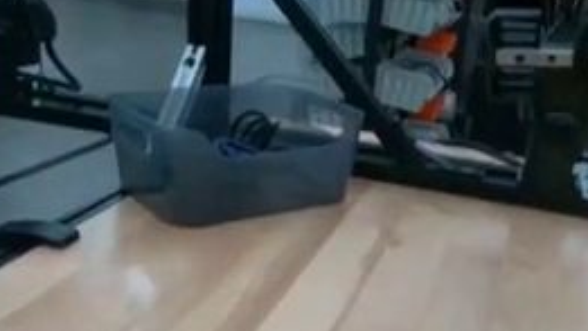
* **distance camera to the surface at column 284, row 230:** 24 in
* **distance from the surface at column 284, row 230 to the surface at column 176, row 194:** 3 in
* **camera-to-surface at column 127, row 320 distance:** 18 in
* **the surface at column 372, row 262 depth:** 22 in
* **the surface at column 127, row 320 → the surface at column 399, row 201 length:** 12 in
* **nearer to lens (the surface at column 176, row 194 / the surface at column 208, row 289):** the surface at column 208, row 289
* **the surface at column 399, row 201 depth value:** 27 in
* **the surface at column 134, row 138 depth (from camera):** 24 in
